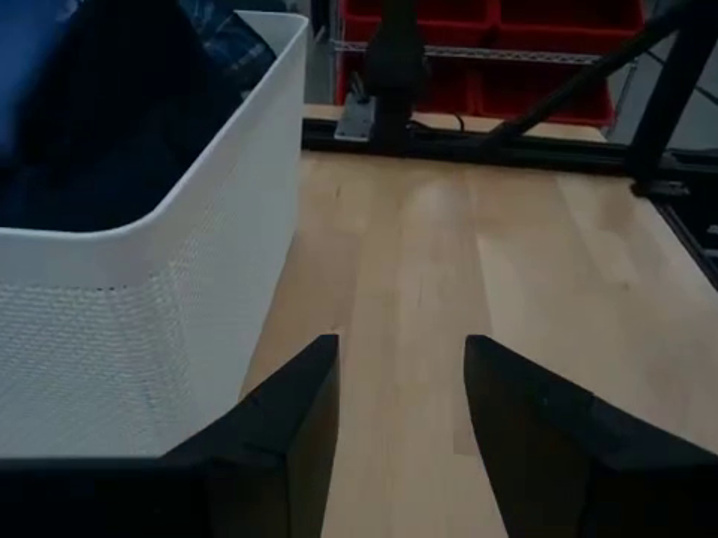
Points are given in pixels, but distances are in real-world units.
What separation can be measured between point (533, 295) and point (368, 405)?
21.7 cm

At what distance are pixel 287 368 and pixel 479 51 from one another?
2.114 m

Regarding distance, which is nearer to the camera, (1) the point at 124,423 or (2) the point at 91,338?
(2) the point at 91,338

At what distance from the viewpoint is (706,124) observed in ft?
9.920

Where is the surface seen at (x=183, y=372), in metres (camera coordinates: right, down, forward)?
(-0.090, 0.053, 0.246)

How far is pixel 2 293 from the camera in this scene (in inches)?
7.52

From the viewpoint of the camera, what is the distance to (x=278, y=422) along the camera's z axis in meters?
0.066

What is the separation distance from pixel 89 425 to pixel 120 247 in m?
0.146

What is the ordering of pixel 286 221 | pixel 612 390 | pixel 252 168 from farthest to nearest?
pixel 286 221 > pixel 612 390 > pixel 252 168

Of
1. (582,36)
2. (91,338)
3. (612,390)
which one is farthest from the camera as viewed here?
(582,36)

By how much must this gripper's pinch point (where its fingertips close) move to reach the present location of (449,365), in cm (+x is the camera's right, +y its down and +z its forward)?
(6.7, 6.2, 30.3)

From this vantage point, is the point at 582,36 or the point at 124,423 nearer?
the point at 124,423

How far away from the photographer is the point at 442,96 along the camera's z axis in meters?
2.063

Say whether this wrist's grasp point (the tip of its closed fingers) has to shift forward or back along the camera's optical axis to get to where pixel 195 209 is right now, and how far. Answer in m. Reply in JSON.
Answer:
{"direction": "forward", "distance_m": 0.109}

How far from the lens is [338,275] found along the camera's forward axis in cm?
49.9

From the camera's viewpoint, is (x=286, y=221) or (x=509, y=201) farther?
(x=509, y=201)

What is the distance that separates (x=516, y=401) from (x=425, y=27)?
2088 mm

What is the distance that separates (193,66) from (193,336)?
17.0 cm

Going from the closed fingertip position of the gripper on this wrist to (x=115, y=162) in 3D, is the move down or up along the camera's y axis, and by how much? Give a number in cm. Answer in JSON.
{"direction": "up", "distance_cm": 7.7}

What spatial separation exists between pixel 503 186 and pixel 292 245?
0.312m

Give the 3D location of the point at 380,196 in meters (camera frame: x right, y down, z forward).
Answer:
(0.028, -0.094, 0.627)

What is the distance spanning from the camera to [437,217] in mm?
594

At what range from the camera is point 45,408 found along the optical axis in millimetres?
256

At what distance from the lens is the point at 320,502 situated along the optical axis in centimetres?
8.3

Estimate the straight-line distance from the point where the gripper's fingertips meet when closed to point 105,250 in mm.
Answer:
123

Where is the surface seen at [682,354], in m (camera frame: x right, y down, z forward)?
(0.293, 0.078, 0.432)

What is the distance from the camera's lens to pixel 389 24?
0.603m
